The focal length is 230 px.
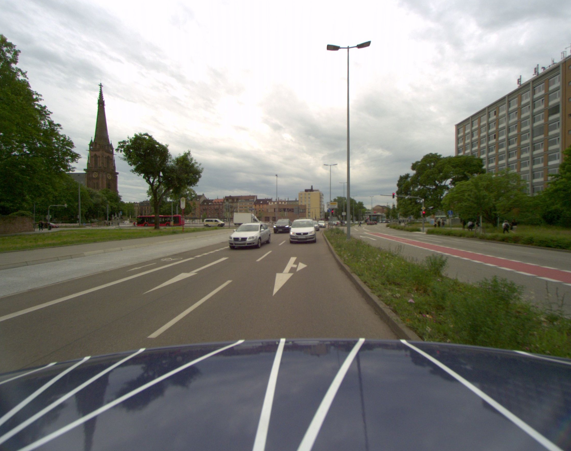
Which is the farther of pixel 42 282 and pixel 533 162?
pixel 533 162

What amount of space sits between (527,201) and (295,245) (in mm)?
30856

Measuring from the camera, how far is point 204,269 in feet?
27.4

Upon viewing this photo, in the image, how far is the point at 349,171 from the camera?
14302 millimetres

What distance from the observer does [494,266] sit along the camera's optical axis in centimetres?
892

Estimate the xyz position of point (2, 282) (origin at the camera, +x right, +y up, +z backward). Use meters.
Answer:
(-8.29, -1.66, -6.81)

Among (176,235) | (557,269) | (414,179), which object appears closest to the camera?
(557,269)

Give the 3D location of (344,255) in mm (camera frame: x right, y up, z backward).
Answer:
(2495, -1258, -10062)

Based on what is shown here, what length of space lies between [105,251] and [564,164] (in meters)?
33.9

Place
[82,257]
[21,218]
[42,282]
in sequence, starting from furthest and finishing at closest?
[21,218] → [82,257] → [42,282]

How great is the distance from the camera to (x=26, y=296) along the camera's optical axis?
18.8 ft

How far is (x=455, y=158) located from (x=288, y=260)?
2661 inches

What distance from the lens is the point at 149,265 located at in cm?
956

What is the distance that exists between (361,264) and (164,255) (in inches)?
377

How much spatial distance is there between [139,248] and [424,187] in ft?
223

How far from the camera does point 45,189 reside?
25626 mm

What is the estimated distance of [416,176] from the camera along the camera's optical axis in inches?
2566

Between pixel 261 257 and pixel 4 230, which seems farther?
pixel 4 230

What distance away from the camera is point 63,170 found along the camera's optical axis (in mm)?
29616

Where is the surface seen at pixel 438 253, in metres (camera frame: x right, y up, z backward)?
(8.09, -1.47, -12.46)

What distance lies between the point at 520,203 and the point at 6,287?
42238mm

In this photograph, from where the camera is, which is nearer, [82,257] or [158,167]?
[82,257]

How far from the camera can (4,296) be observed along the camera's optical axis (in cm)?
569
